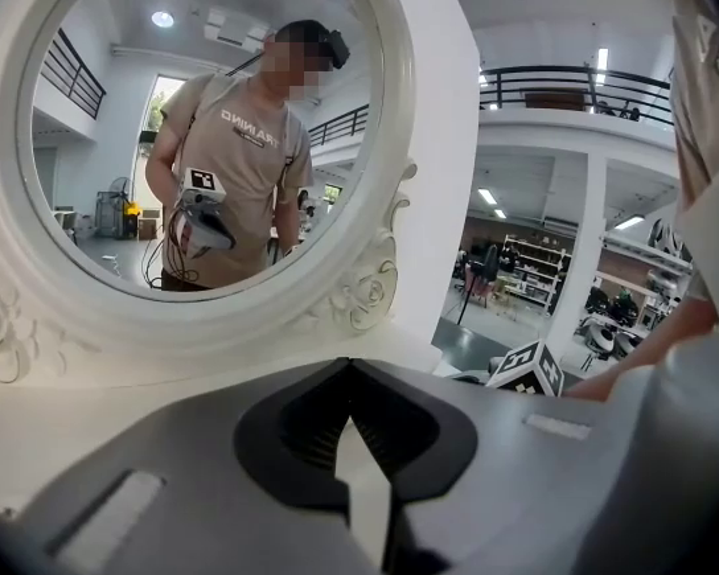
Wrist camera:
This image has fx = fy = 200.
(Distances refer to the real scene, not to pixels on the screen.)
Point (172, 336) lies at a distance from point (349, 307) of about 9.4 inches.
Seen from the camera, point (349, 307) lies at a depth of 12.6 inches.
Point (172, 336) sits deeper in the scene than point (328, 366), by 1.9 inches.
